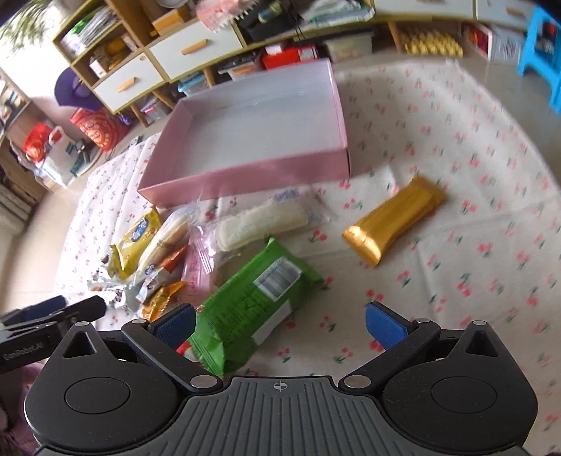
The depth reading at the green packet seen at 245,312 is 16.9 centimeters.
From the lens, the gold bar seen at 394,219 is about 20.8 centimeters away.
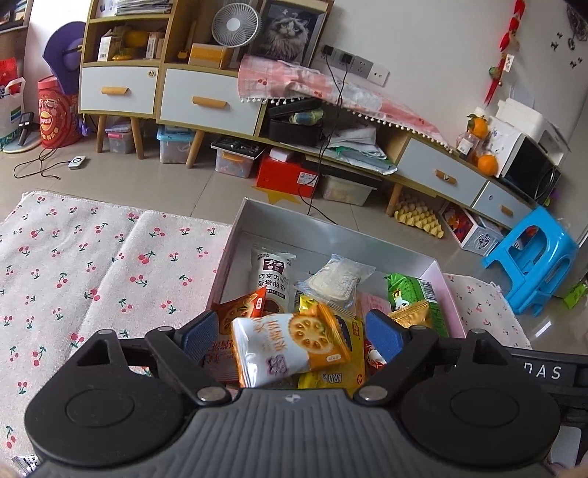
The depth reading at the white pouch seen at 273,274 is 22.7 centimeters.
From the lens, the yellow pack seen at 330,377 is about 16.1 centimeters away.
